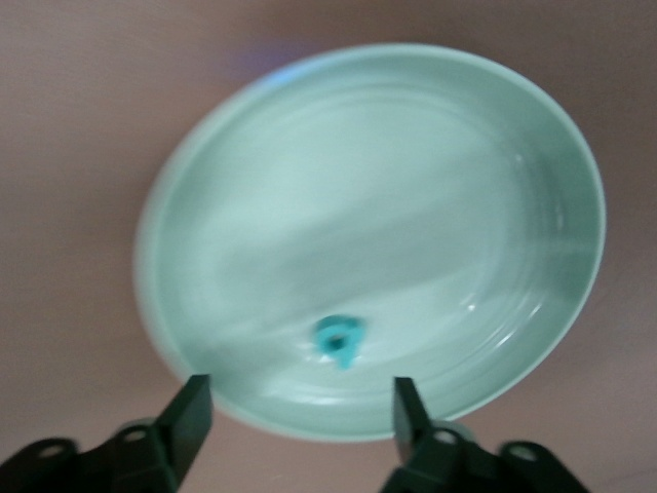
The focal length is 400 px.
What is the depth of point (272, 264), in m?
0.186
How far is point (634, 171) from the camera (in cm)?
18.4
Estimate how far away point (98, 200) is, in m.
0.171
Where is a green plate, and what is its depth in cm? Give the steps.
Pixel: (397, 194)
Endpoints: (139, 306), (599, 176)
Apparent size = sqrt((599 - 139)**2 + (306 - 176)**2) = 478 px
Physical size ~ 21.7 cm
Distance from the camera = focal length * physical size / apparent size = 400 * 21.7 / 478 = 18.2 cm
